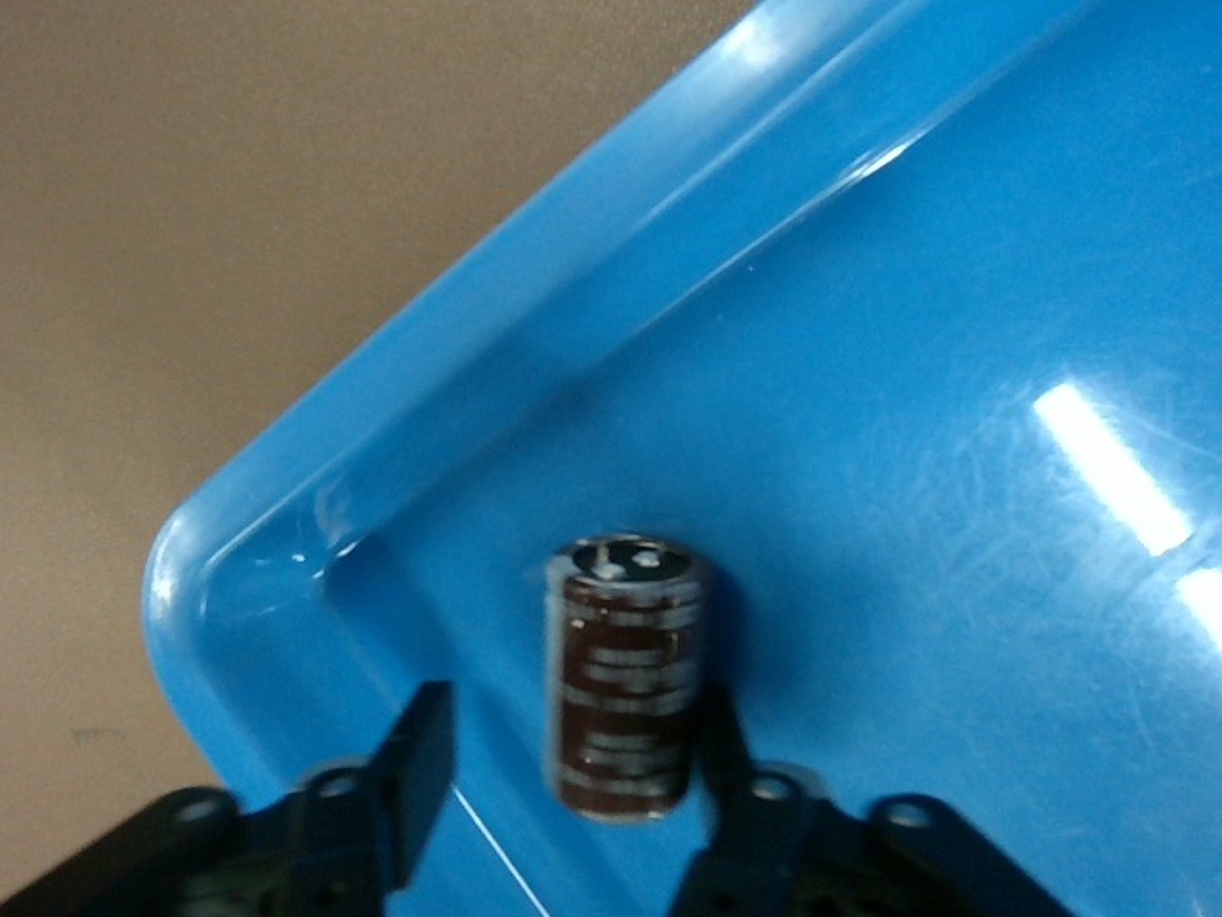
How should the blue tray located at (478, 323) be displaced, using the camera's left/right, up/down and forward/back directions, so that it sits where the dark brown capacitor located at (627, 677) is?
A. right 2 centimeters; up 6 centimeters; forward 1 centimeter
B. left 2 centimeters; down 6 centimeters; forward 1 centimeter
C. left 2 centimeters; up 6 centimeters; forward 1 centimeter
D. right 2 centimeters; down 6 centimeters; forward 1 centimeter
D
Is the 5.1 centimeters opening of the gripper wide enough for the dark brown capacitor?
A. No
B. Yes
B
